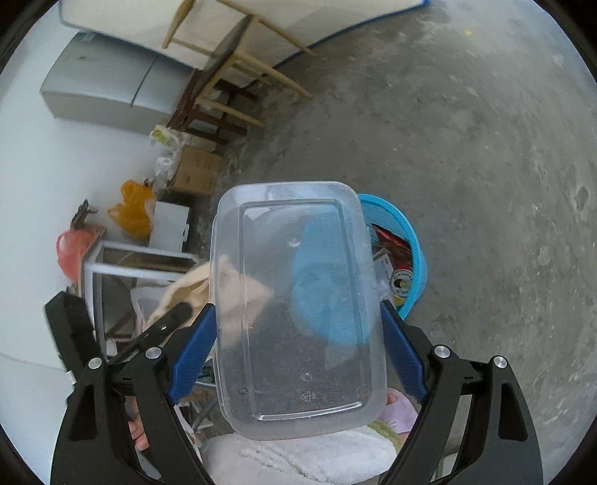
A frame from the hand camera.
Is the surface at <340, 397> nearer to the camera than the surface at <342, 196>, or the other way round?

surface at <340, 397>

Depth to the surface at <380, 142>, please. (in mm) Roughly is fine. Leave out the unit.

564

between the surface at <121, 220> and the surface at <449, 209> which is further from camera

surface at <121, 220>

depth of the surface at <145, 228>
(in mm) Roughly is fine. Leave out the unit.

1458

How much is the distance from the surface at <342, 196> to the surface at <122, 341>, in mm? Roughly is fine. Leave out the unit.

2379

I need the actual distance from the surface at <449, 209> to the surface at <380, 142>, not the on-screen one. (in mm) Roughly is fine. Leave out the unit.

276

